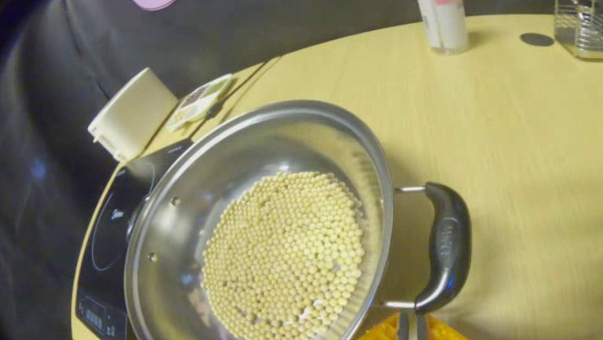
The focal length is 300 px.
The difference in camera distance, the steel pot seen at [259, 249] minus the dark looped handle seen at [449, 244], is 146 millimeters.
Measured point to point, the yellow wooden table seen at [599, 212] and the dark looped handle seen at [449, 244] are 148 millimeters apart.
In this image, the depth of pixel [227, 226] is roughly 302 millimeters.
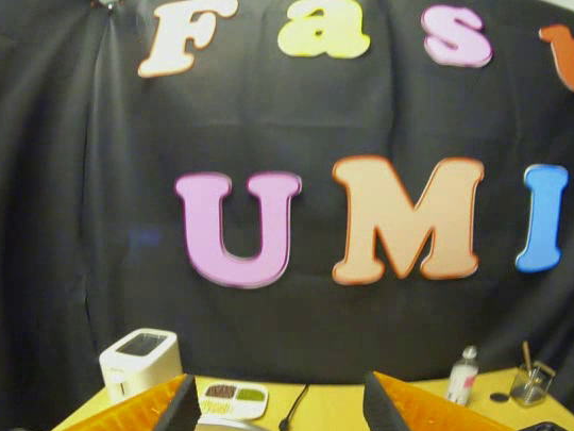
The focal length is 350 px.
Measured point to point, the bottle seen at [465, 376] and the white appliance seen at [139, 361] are 654 millimeters apart.
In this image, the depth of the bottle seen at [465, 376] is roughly 547 millimeters.
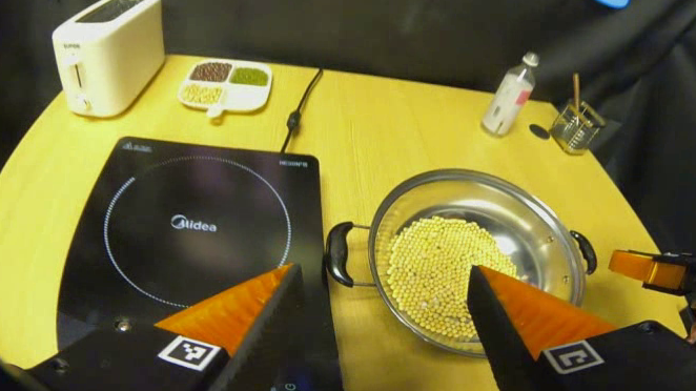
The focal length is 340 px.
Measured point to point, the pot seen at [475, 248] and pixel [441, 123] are 300 millimeters apart.
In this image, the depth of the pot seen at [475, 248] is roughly 370 millimeters.
